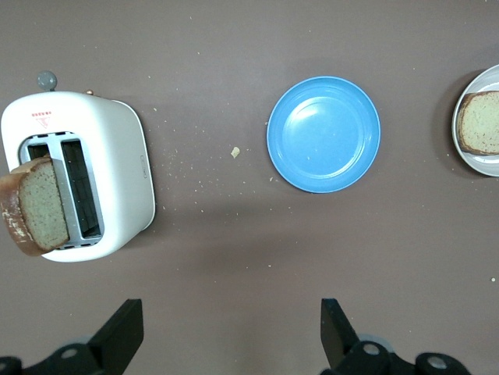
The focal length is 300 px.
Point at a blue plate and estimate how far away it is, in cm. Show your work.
Position in the image: (324, 129)
Edges: (323, 76), (323, 192)
Span in pixels = 192 − 76 = 116 px
True span ≈ 19.9 cm
Distance from the camera = focal length × true span / span in pixels = 300 × 19.9 / 116 = 51.5 cm
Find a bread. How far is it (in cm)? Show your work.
Position in the image: (30, 197)
Edges: (21, 165), (42, 253)
Span in pixels = √((42 − 21)² + (253 − 165)²) = 90 px
True span ≈ 10.3 cm
Distance from the camera = focal length × true span / span in pixels = 300 × 10.3 / 90 = 34.3 cm
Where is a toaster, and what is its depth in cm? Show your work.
Position in the image: (90, 134)
Edges: (64, 91), (97, 258)
Span in pixels = √((97 − 64)² + (258 − 91)²) = 170 px
True span ≈ 21.8 cm
Distance from the camera = focal length × true span / span in pixels = 300 × 21.8 / 170 = 38.5 cm
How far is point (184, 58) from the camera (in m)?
0.51
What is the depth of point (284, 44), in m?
0.52
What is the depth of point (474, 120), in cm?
52.3
